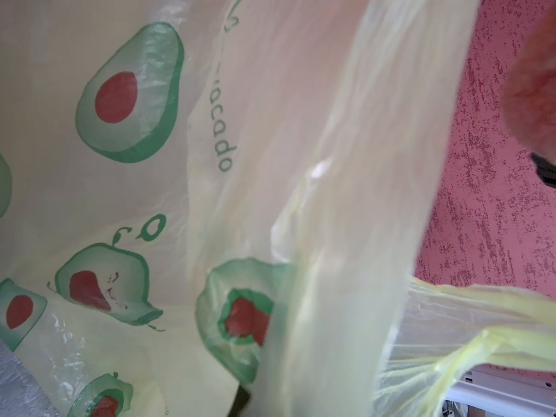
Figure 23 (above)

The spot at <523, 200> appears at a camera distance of 55.3 cm.
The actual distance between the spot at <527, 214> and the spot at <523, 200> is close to 3.1 cm.
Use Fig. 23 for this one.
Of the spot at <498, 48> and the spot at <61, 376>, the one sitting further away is the spot at <498, 48>.
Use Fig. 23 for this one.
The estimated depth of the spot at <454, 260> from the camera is 64.9 cm.
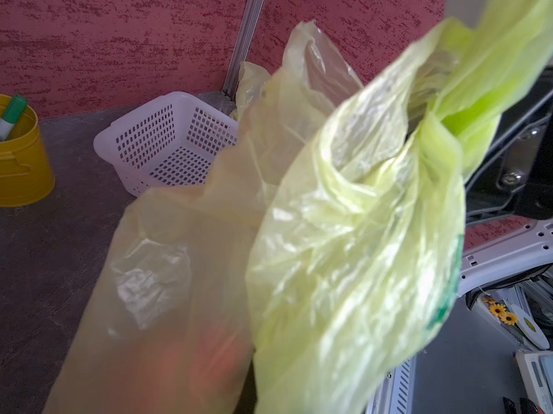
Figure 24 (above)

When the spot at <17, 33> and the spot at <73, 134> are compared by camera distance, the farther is the spot at <73, 134>.
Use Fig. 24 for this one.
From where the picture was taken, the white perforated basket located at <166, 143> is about 52.1 cm away.
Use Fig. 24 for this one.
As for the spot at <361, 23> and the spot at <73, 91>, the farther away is the spot at <361, 23>.
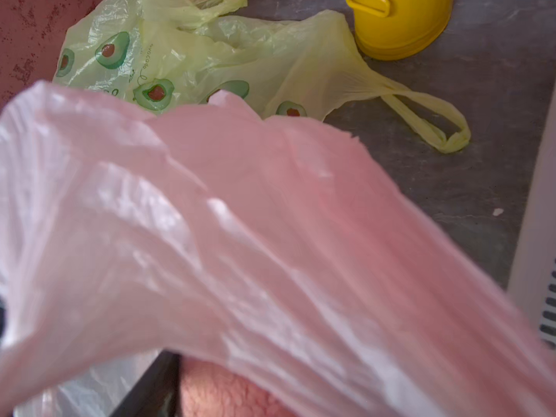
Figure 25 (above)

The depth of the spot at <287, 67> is 29.9 cm.
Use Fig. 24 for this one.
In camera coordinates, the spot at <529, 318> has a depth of 78.1 cm.
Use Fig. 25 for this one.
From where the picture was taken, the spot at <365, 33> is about 28.2 cm away.
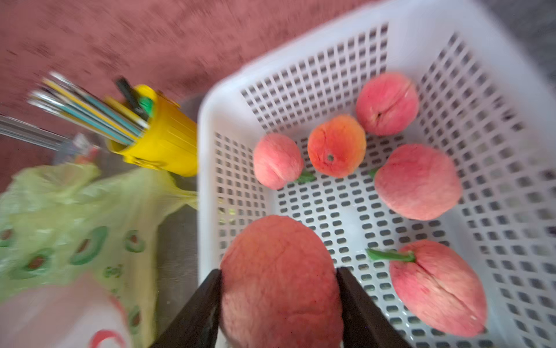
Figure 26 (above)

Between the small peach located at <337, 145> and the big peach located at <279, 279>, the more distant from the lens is the small peach.
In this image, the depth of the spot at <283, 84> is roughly 23.4 cm.
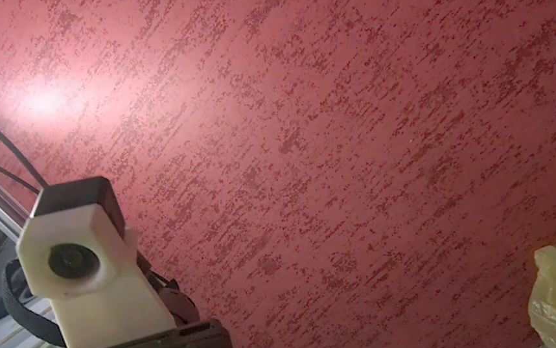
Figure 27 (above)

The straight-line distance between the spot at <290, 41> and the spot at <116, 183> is 34.6 cm.
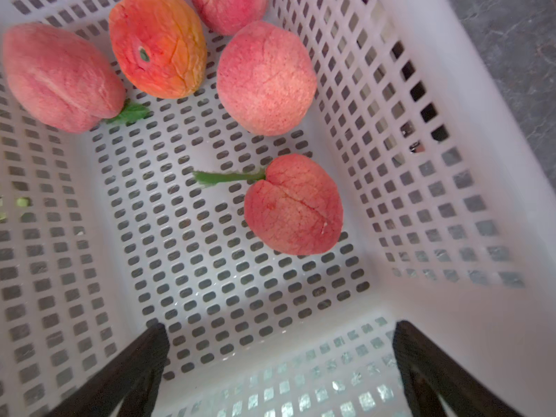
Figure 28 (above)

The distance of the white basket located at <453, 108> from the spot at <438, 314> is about 10.2 cm.
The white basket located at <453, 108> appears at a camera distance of 9.5 cm.
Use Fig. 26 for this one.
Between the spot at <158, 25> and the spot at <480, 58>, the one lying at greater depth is the spot at <158, 25>.
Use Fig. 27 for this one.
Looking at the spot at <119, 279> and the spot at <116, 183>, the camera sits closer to the spot at <119, 279>.
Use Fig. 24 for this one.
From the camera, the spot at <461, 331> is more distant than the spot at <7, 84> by 23.5 cm.
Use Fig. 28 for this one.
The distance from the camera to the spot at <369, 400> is 11.7 cm.
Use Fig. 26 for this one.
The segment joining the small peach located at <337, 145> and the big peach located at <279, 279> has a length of 16.0 cm.
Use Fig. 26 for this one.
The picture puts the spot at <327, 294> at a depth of 8.0 cm.
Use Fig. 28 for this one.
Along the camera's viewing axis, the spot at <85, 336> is 15.2 cm out.
